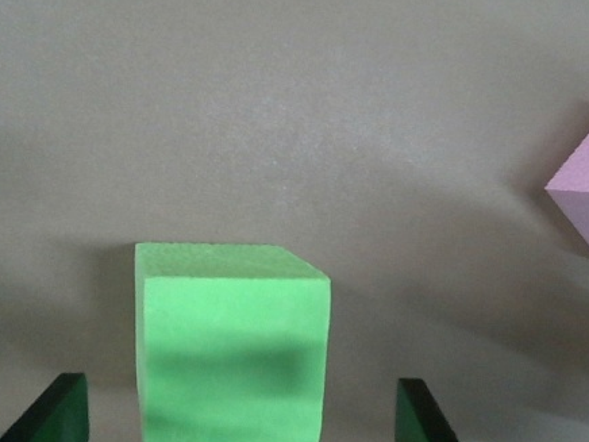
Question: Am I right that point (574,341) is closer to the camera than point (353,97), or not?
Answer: no

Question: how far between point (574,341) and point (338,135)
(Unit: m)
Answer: 0.180

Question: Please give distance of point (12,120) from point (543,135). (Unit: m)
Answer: 0.243

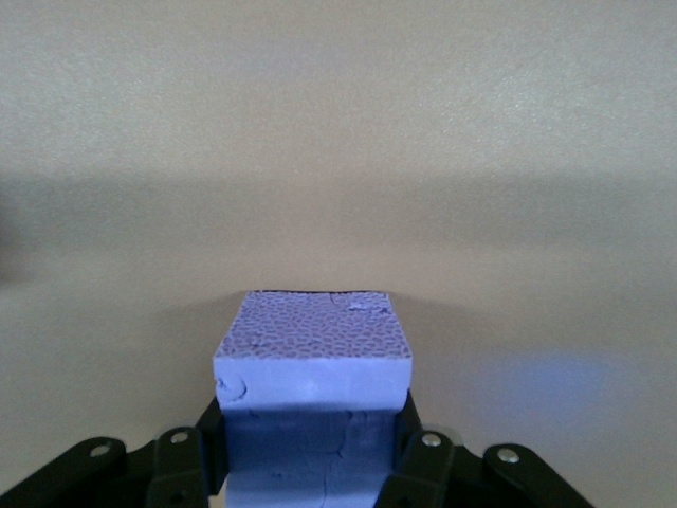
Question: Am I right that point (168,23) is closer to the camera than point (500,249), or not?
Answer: yes

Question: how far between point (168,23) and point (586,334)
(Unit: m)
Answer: 0.223

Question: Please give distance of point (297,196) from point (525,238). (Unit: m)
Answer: 0.101

